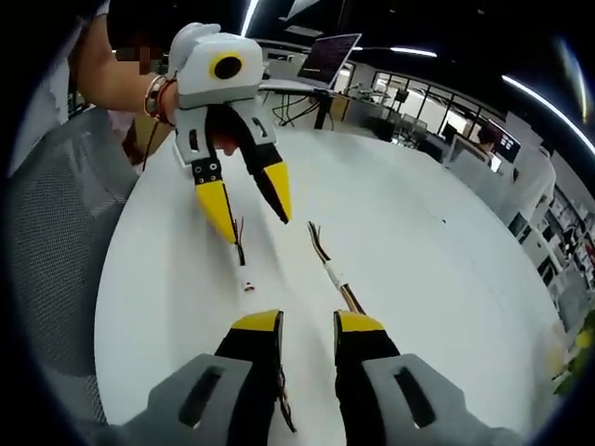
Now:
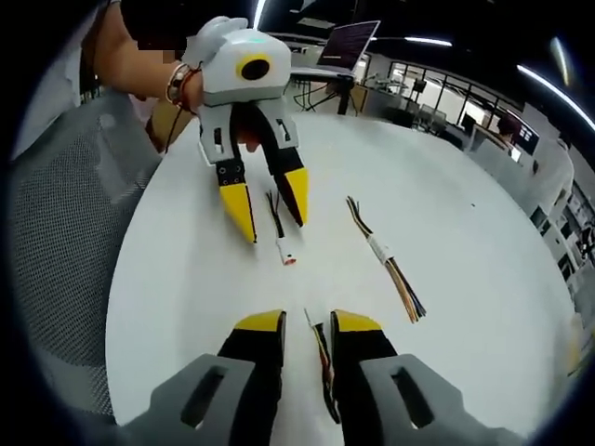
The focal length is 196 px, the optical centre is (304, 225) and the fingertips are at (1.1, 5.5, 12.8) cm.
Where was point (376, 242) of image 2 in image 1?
[331, 269]
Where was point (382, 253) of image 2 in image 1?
[337, 279]
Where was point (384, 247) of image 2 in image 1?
[339, 274]
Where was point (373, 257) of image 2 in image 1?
[329, 283]
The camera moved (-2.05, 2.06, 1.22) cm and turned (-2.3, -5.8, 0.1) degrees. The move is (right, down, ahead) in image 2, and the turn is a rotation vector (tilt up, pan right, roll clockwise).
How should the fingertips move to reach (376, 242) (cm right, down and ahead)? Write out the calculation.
Match in image 1: (331, 269)
Lens distortion: small
Corrected for the turn = (331, 269) rotated by (2.3, 5.8, -0.1) degrees = (351, 261)
Disparity in x = 351 - 376 = -25 px
Pixels from centre = 351 - 304 = 47 px
Depth = (focal length · move right - pixels from centre · move ahead) / disparity = (196 · (-2.05) - 47 · 1.22) / (-25) = (-401.8 - 57.34) / (-25) = -459.14 / (-25) = 18.4 cm
Right of the camera ≈ 7.1 cm
Down from the camera ≈ 1.6 cm
Offset = (right, down, depth) - fingertips = (7.1, 1.6, 18.4) - (1.1, 5.5, 12.8) = (6.0, -3.9, 5.6) cm
Between the fingers? no
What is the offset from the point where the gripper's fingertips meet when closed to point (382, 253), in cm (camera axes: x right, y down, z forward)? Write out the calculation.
Match in image 1: (337, 279)
Lens distortion: too large to triangulate
Estimated depth ≈ 17.7 cm
Right of the camera ≈ 7.5 cm
Down from the camera ≈ 2.7 cm
Offset = (right, down, depth) - fingertips = (7.5, 2.7, 17.7) - (1.1, 5.5, 12.8) = (6.4, -2.8, 4.9) cm
Between the fingers? no
